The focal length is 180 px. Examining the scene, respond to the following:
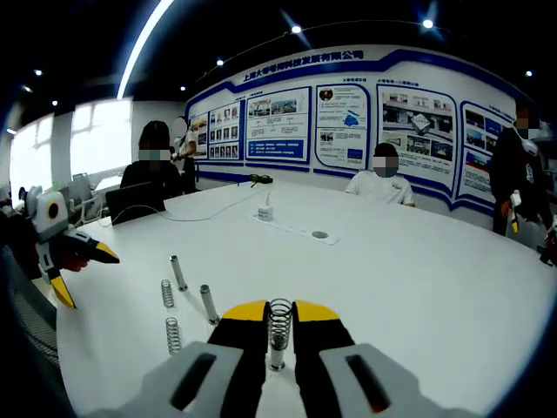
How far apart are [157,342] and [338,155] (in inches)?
89.25

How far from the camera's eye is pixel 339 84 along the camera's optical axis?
1.727m

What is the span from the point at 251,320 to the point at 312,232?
40.0 centimetres

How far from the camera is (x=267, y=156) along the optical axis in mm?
2699

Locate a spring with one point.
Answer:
(278, 323)

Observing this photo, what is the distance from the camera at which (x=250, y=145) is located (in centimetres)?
284.3

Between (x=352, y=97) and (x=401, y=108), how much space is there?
602 millimetres

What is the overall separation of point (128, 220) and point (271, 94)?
2.629 metres

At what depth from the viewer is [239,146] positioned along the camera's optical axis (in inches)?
118.10

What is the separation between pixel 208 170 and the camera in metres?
3.789

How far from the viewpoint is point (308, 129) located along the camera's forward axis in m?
2.176

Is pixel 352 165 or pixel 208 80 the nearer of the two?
pixel 352 165

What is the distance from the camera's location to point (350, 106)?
1.766m

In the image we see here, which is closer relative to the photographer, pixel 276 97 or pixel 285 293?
pixel 285 293

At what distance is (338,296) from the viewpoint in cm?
24.6

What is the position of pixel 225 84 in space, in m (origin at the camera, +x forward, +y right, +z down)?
(2.833, -1.106, -2.589)

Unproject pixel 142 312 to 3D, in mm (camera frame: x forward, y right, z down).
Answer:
(177, -198, 138)

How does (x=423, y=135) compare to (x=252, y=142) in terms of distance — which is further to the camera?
(x=252, y=142)
